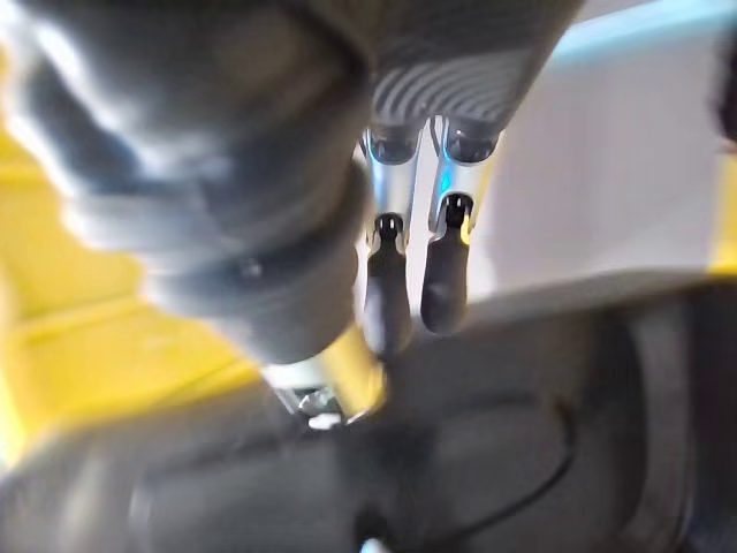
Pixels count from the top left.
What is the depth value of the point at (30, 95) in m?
approx. 0.044m
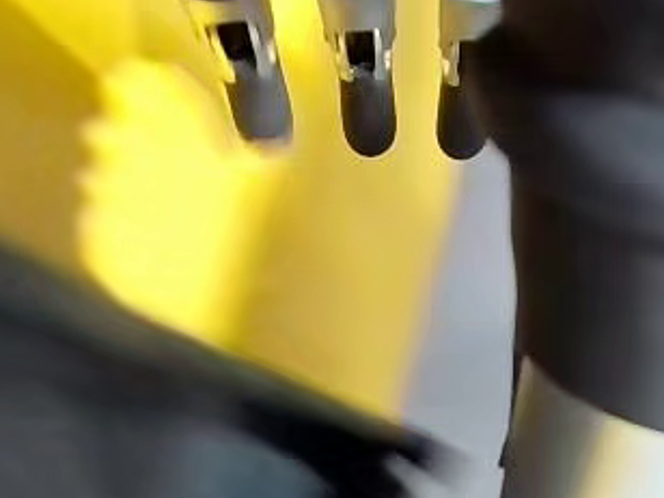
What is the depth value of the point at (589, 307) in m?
approx. 0.060m
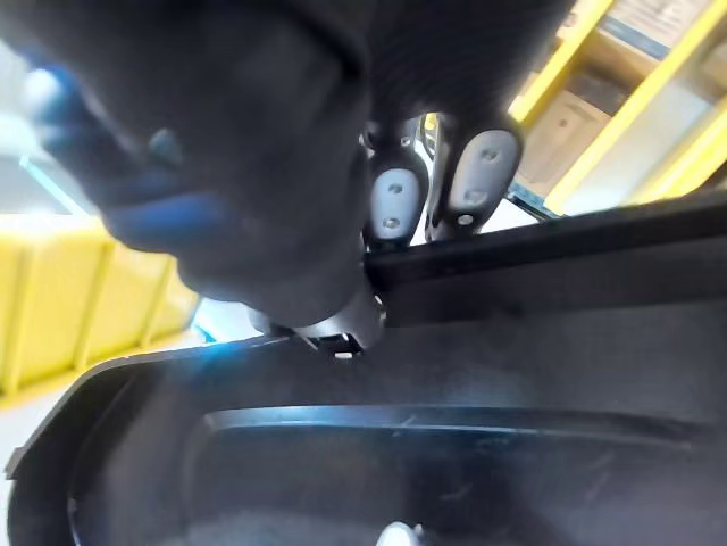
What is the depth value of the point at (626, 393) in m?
approx. 0.155m
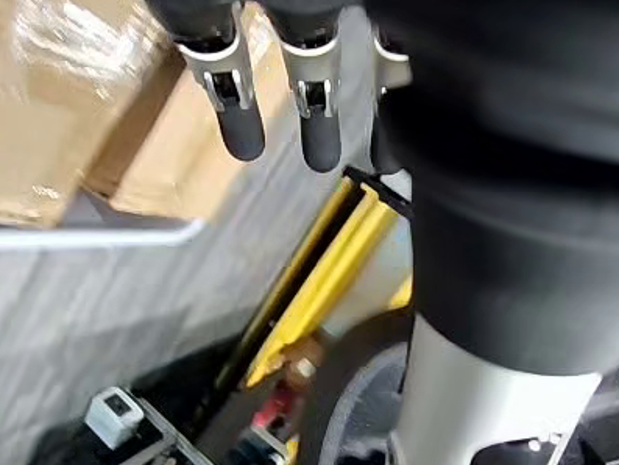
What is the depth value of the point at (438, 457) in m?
approx. 0.113m
